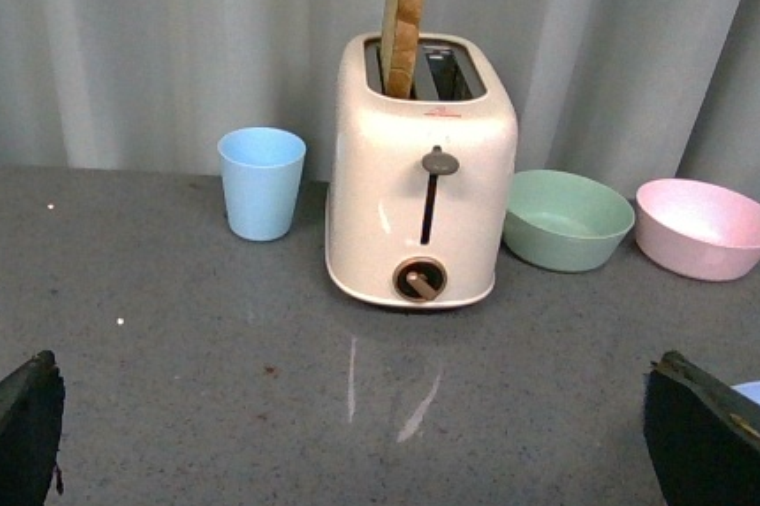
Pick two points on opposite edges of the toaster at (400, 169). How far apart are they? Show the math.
Real size ≈ 12.8 cm
Edge pixels: (332, 163), (510, 179)
Size in pixels = √((510 - 332)² + (179 - 163)²) = 179 px
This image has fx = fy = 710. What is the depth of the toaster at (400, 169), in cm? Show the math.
Distance = focal length × real size / size in pixels = 710 × 12.8 / 179 = 50.8 cm
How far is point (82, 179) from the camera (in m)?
0.737
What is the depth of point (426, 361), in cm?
51.6
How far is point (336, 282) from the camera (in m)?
0.570
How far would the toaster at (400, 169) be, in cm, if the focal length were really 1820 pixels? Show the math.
Distance = focal length × real size / size in pixels = 1820 × 12.8 / 179 = 130.1 cm
